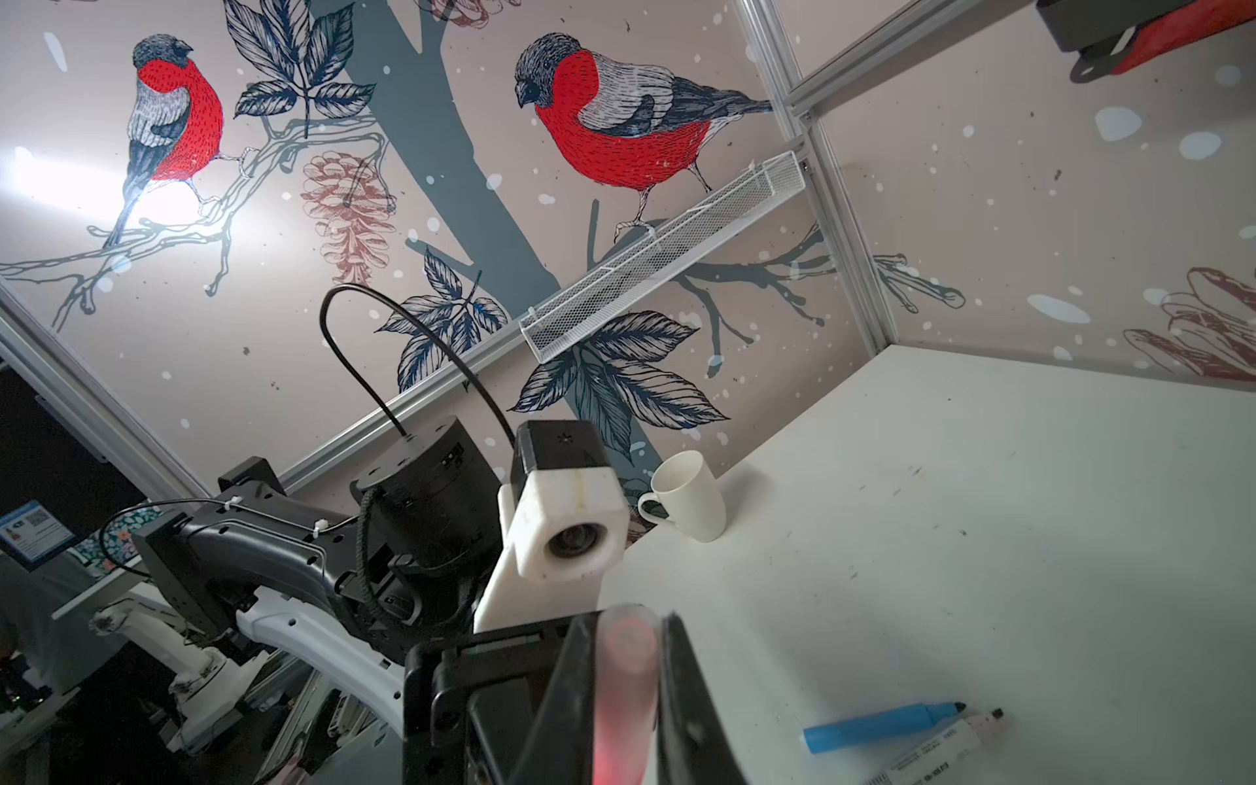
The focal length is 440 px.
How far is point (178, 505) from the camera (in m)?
0.336
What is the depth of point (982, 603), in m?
0.376
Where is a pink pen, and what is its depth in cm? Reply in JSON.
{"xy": [608, 740], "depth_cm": 7.9}
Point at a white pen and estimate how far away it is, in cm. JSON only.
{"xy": [942, 744], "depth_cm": 30.7}
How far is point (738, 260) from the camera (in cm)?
74.3
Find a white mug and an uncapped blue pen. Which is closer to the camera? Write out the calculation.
White mug: at (690, 500), depth ≈ 58.4 cm
Uncapped blue pen: at (876, 726), depth ≈ 33.8 cm
Depths: 33.8 < 58.4
Closer to the camera: uncapped blue pen
